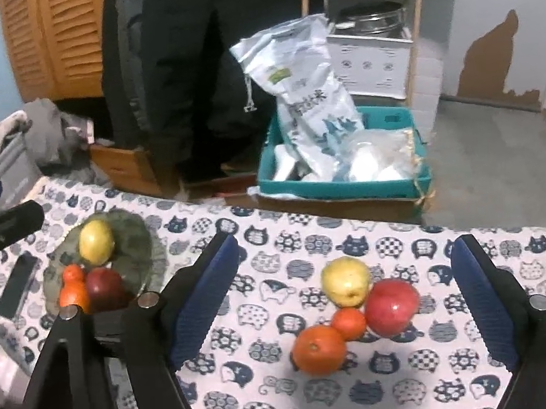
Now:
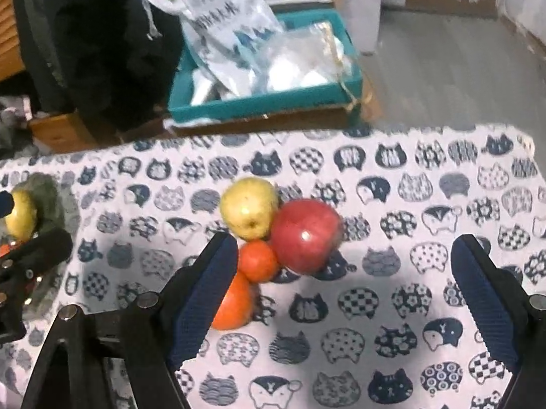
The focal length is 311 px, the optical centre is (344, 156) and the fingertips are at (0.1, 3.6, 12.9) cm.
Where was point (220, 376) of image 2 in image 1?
out of view
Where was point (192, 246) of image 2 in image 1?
[287, 306]
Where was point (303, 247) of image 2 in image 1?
[392, 316]
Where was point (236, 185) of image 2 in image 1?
[336, 262]
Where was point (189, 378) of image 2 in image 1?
out of view
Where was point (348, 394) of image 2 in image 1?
out of view
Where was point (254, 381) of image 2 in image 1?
out of view
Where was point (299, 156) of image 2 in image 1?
[384, 243]
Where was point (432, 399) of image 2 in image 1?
out of view
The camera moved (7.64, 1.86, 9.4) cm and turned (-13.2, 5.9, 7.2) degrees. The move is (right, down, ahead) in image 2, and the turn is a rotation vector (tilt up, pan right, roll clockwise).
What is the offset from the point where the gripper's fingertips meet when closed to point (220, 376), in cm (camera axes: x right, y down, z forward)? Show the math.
Same point in image 1: out of view, so can't triangulate
Depth ~ 22.6 cm
Right of the camera ~ -11.9 cm
Down from the camera ~ 21.2 cm
Offset = (right, down, depth) - fingertips = (-11.9, 21.2, 22.6) - (0.1, 3.6, 12.9) = (-12.0, 17.6, 9.7) cm
Is that point where the fingertips would close? no
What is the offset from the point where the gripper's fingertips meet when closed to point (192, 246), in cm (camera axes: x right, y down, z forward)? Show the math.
Same point in image 1: (287, 306)
Lens distortion: too large to triangulate
Depth ~ 31.4 cm
Right of the camera ~ -17.4 cm
Down from the camera ~ 10.3 cm
Offset = (right, down, depth) - fingertips = (-17.4, 10.3, 31.4) - (0.1, 3.6, 12.9) = (-17.5, 6.7, 18.5) cm
Is that point where the fingertips would close? no
